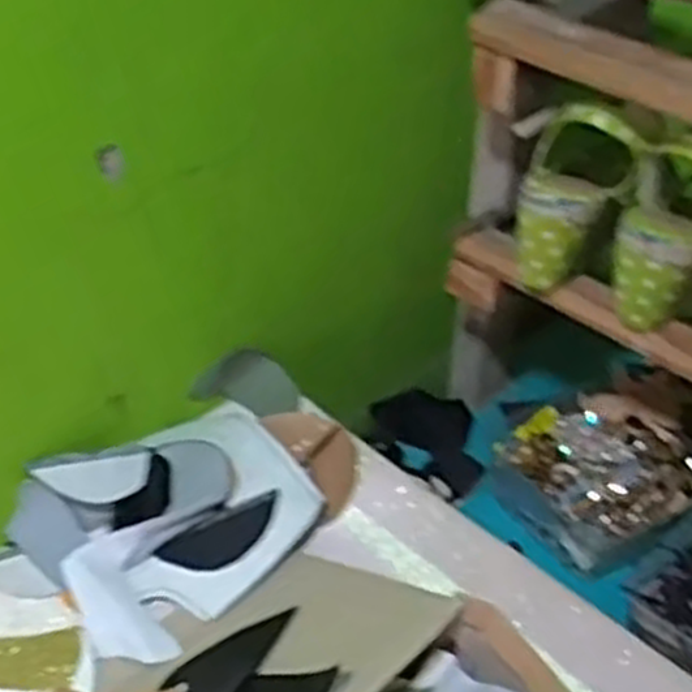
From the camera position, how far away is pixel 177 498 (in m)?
0.78

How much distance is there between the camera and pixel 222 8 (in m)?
0.73

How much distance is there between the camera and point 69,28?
63.4cm

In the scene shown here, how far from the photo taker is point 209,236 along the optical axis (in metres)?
0.82

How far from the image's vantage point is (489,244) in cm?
89.9

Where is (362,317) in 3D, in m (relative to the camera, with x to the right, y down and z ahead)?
(0.016, -0.029, 1.091)

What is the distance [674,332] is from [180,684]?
0.44 m

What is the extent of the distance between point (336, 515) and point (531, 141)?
33.1 cm

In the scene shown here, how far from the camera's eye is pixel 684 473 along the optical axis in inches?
36.95

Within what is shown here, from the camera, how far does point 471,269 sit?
90.8cm

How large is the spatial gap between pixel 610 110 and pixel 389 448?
1.075 ft

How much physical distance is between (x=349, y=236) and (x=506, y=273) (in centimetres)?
20.1

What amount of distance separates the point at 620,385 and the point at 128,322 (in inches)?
20.67

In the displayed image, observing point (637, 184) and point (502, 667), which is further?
point (637, 184)

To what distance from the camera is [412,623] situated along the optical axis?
61.5 cm

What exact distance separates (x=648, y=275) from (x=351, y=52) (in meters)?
0.32

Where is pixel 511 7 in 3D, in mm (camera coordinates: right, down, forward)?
(120, -249, 796)

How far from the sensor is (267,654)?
0.66 m

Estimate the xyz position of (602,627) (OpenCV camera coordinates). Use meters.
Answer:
(0.175, 0.194, 0.725)
